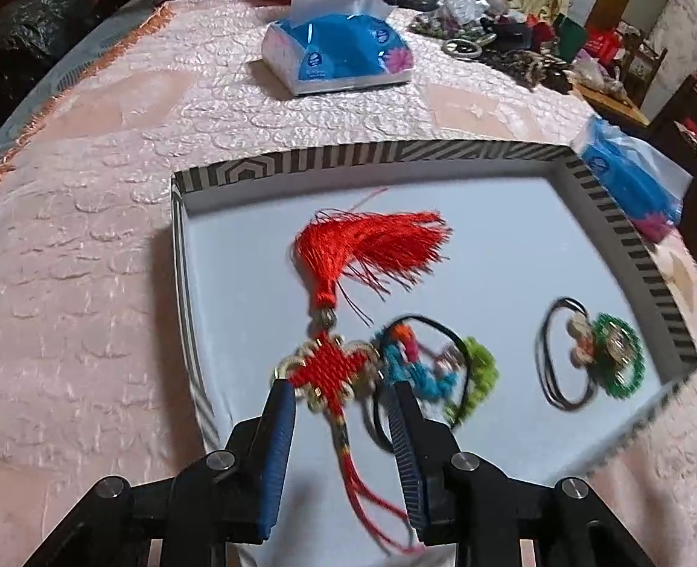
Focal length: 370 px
From the viewpoint of this shot, is the spot at [323, 86] under 20cm away? (Y/N)
N.

The spot at [128, 429] and the spot at [227, 233]: how much farther off is the second one (cm)? No need to be exact.
7

depth from camera for the spot at [244, 31]
[cm] No need to be exact.
39

What distance is the spot at [81, 255] from the camera at (cm)? No need to be exact.
20

Which sits further from the lens, the spot at [588, 461] or the spot at [230, 156]?
spot at [230, 156]

Measure the spot at [244, 31] to the spot at [323, 86], straight line. [cm] No need to be exact.
19

